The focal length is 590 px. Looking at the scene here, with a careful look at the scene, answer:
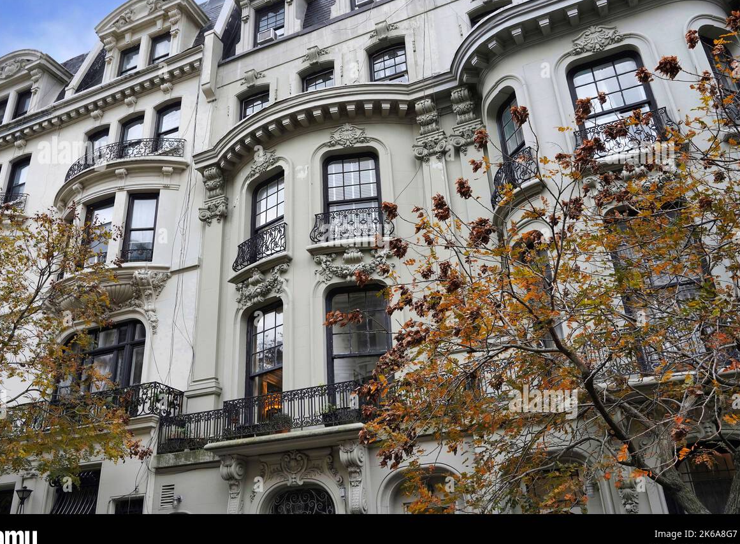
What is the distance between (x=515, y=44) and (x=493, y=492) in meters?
11.7

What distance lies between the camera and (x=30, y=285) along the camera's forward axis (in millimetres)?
19228

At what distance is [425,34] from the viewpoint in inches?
736

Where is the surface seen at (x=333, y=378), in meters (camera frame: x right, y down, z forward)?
(-0.91, 2.59, 14.51)

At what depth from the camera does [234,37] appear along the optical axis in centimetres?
2316

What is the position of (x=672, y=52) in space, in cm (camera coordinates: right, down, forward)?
(714, -519, 1419)

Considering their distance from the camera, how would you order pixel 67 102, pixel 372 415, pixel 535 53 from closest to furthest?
pixel 372 415, pixel 535 53, pixel 67 102

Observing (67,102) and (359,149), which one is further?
(67,102)

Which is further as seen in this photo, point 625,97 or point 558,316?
point 625,97

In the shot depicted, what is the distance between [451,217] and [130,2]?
59.1 ft

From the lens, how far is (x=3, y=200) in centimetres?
2294

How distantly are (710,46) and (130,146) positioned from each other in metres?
18.2

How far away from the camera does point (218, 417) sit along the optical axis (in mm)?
14734

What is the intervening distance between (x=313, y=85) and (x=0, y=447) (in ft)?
45.5

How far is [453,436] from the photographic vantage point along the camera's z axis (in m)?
9.22

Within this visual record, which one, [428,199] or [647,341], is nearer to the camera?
[647,341]

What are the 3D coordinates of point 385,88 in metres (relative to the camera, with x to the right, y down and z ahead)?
(0.46, -5.30, 17.15)

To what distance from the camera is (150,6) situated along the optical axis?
24.0 m

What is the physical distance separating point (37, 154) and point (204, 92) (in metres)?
8.37

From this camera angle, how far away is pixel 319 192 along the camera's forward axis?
1684 centimetres

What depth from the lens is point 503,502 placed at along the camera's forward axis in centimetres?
1099

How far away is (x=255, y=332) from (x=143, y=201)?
6.99 meters

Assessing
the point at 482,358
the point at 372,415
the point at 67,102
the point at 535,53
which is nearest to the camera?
the point at 482,358
